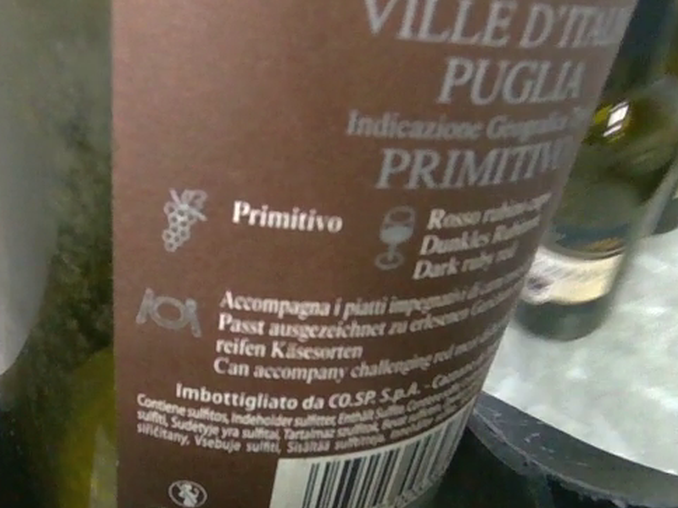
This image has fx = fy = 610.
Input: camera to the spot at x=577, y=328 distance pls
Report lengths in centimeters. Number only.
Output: 43.3
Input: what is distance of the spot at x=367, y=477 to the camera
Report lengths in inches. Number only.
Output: 2.7
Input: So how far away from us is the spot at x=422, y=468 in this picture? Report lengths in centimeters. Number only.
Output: 7.6
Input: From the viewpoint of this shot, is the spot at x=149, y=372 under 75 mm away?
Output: Yes
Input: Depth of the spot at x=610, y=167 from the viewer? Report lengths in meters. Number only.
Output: 0.301
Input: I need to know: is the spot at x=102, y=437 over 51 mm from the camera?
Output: Yes
